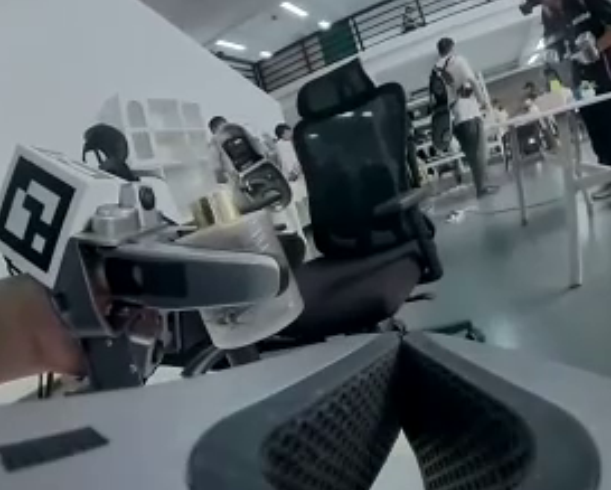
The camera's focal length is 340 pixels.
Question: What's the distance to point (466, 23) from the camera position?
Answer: Depth: 458.1cm.

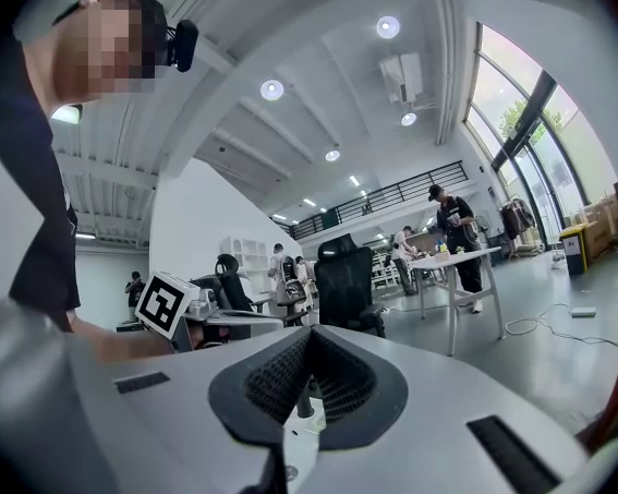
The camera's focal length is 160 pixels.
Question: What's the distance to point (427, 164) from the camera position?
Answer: Depth: 502.7cm.

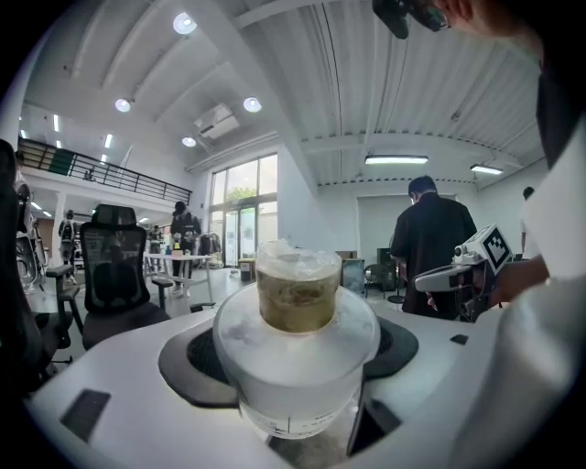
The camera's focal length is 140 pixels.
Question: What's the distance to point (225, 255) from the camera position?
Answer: Depth: 517.9cm.

